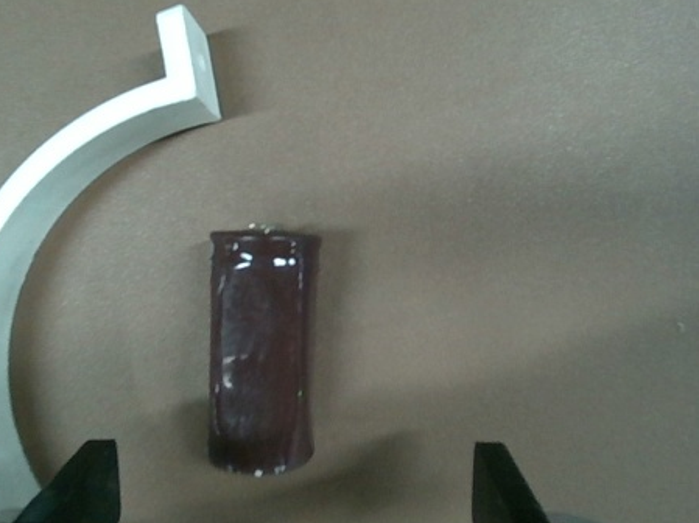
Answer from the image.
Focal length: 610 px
Prompt: Which is horizontally closer to the image's left edge, the white bracket near (2, 304) or the capacitor near (263, 349)?
Response: the white bracket

Prompt: Approaching the white bracket near (2, 304) to sweep it apart from the capacitor near (263, 349): come at it from the left or right, in camera terms?
Response: right

